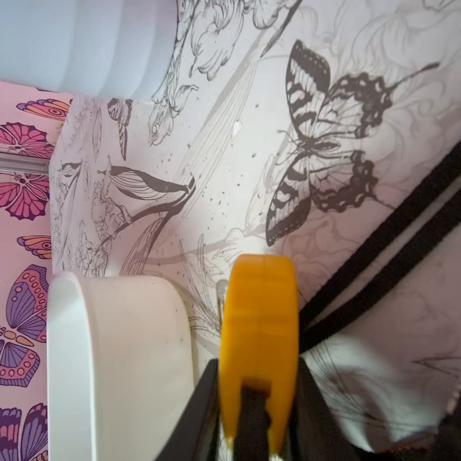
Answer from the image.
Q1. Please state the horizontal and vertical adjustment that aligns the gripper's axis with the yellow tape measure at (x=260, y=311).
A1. right 1 mm; up 30 mm

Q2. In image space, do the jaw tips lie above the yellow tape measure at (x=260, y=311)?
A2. no

